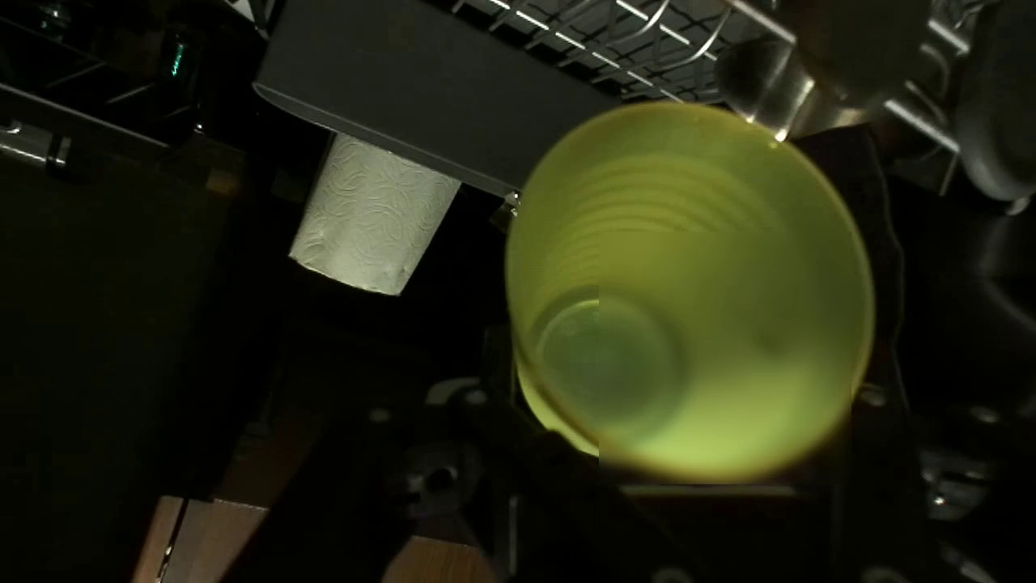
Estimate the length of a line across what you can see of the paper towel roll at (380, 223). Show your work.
True span ≈ 13.1 cm
Edge pixels: (311, 195), (429, 243)
Span in pixels = sqrt((429 - 311)^2 + (243 - 195)^2) = 127 px
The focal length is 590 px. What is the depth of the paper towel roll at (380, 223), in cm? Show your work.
Depth = focal length * true span / span in pixels = 590 * 13.1 / 127 = 60.9 cm
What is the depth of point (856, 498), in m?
0.085
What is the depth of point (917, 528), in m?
0.078
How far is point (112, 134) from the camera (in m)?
0.267
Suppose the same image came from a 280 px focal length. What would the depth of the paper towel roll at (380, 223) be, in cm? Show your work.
Depth = focal length * true span / span in pixels = 280 * 13.1 / 127 = 28.9 cm
